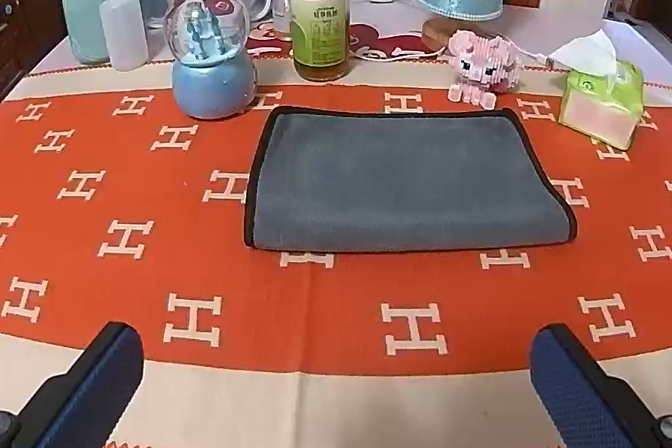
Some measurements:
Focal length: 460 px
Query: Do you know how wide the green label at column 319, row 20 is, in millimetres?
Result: About 69 mm
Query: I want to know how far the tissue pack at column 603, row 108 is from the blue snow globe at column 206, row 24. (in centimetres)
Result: About 46.8 cm
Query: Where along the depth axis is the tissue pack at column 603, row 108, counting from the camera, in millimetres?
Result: About 475 mm
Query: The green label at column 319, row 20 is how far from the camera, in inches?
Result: About 20.4 in
